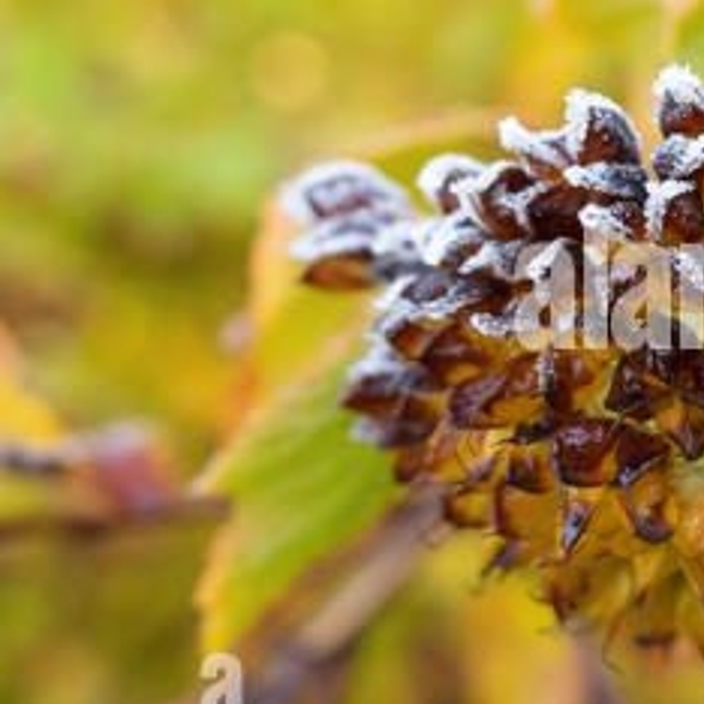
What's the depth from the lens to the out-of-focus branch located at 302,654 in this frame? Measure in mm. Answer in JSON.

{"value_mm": 178}

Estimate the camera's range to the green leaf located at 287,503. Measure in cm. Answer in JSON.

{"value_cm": 16.4}

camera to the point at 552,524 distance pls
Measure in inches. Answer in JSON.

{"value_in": 5.6}

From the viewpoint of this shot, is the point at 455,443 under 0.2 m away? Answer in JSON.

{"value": true}

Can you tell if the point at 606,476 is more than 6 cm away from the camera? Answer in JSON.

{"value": true}

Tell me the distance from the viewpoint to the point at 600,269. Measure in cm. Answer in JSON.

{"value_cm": 13.6}

